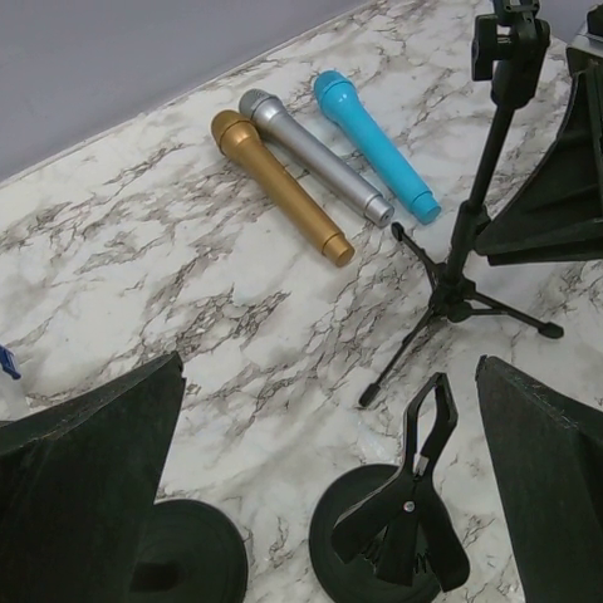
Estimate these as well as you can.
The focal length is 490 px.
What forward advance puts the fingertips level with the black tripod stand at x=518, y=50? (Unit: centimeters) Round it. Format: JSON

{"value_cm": 16}

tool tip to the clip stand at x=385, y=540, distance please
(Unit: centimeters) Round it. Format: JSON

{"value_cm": 8}

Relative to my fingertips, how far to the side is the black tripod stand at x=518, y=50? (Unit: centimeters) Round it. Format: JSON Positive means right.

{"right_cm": 8}

